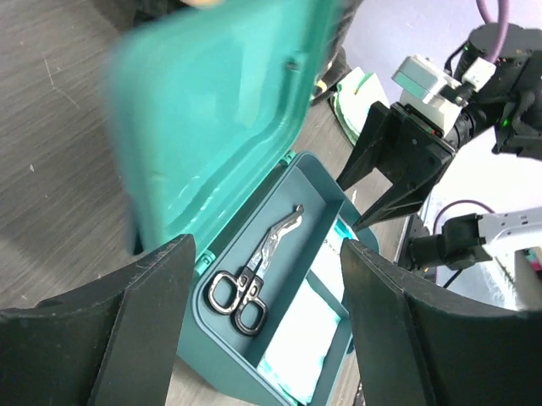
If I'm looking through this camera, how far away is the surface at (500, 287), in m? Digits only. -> 0.971
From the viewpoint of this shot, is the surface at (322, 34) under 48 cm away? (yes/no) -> yes
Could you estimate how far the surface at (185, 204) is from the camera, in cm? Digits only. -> 23.1
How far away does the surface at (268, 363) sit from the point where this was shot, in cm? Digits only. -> 26.6
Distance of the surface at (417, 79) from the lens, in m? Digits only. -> 0.278
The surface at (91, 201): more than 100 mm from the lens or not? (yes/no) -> yes
